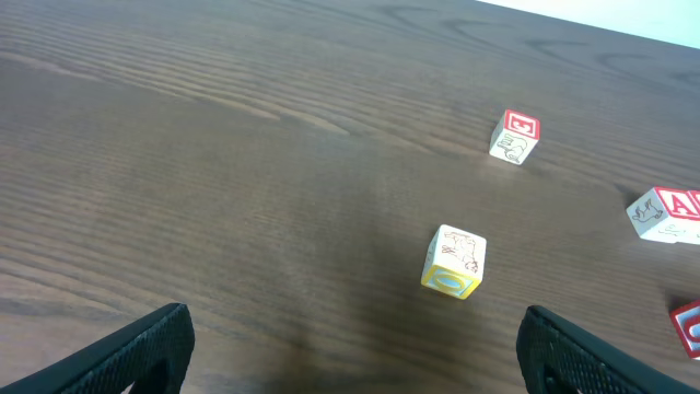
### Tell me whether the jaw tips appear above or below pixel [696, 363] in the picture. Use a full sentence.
The jaw tips appear above pixel [696, 363] in the picture.

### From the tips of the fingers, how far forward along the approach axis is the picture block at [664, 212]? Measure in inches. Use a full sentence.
Only counting the approach direction, the picture block at [664, 212] is forward of the fingertip plane by 6.3 inches.

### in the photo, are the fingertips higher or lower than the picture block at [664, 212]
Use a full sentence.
In the photo, the fingertips appear lower than the picture block at [664, 212].

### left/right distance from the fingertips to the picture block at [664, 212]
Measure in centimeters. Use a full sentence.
The lateral move that lines the hand up with the picture block at [664, 212] is 23.3 centimeters to the right.

